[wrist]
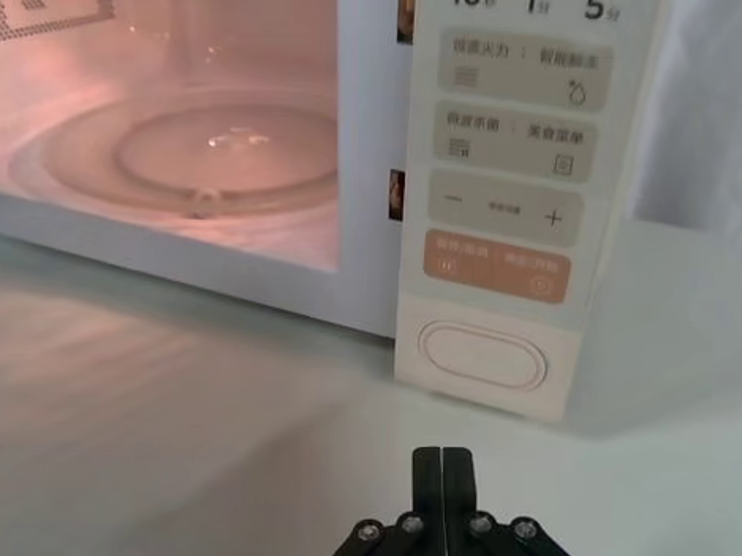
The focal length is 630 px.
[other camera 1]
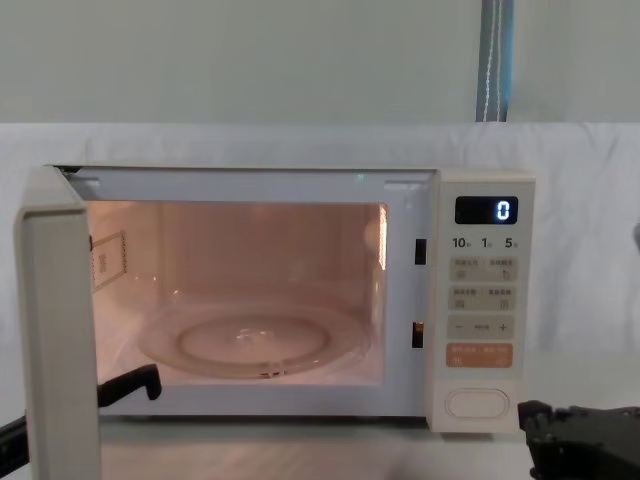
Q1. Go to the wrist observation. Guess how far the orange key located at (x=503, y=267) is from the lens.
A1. approx. 25.0cm

